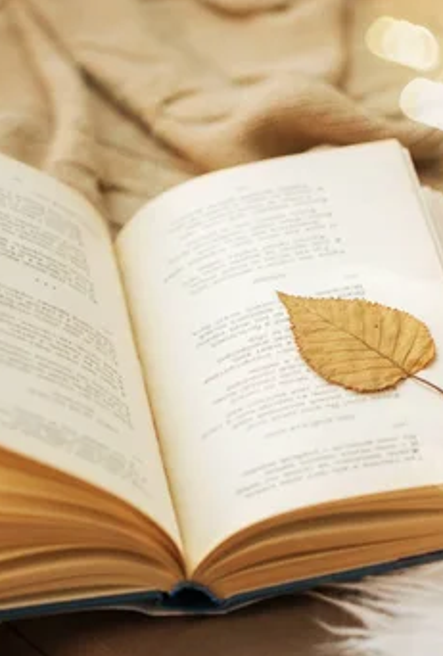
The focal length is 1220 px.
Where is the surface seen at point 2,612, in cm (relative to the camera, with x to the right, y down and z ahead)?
(-11, 14, 59)

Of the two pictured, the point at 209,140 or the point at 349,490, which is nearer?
the point at 349,490

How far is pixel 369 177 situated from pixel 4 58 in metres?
0.34

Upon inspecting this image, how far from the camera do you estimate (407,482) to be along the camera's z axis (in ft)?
1.99

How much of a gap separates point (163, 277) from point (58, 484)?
0.18 metres

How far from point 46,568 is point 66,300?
0.15m

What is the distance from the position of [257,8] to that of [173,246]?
342mm

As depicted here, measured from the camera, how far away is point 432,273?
715mm

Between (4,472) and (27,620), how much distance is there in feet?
0.43

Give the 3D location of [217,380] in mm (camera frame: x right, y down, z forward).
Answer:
(-2, 28, 655)

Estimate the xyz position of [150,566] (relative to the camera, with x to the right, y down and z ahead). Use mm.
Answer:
(-35, 117, 596)

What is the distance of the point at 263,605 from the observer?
64cm

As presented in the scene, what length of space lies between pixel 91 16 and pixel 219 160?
0.20m

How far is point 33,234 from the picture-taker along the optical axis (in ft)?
2.24

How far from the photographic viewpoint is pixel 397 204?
2.43ft

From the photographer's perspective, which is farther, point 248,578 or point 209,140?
point 209,140

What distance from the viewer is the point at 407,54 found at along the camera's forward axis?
0.97 m

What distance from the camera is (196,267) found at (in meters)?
0.71

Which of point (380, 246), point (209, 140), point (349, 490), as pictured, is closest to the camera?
point (349, 490)

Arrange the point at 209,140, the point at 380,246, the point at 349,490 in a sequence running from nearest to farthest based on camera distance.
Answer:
the point at 349,490 → the point at 380,246 → the point at 209,140

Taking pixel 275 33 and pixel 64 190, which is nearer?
pixel 64 190

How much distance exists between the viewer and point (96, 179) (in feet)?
2.80

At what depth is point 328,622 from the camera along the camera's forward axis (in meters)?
0.63
